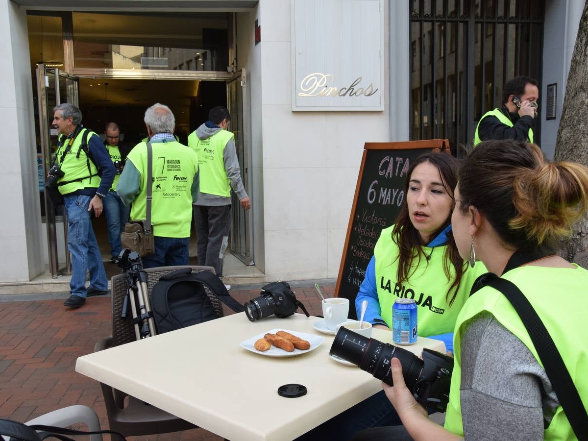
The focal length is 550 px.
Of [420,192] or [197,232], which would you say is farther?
[197,232]

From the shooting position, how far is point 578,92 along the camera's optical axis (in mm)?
3450

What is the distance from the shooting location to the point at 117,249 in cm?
711

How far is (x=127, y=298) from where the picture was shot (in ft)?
8.98

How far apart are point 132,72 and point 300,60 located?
2406mm

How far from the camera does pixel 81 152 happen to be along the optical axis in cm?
562

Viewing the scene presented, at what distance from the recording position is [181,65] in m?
7.54

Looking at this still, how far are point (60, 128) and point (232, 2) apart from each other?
95.7 inches

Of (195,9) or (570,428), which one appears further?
(195,9)

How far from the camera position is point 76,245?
5729 mm

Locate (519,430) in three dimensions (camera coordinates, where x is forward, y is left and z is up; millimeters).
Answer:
(1171, -476, -445)

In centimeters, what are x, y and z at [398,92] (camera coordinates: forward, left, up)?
(644, -122, 148)

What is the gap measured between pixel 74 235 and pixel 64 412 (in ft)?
13.4

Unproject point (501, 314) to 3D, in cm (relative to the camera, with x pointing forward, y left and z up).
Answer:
(122, -46, -21)

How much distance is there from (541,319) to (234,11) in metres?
6.23

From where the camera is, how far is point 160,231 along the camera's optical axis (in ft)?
15.0

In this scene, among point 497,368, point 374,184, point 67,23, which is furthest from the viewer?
point 67,23

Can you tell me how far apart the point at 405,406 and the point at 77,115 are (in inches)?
198

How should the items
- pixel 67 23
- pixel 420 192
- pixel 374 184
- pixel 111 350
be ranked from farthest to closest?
pixel 67 23 > pixel 374 184 > pixel 420 192 > pixel 111 350

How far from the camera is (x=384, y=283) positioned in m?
2.59

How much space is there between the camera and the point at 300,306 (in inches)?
99.5

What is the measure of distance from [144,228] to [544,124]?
519 centimetres
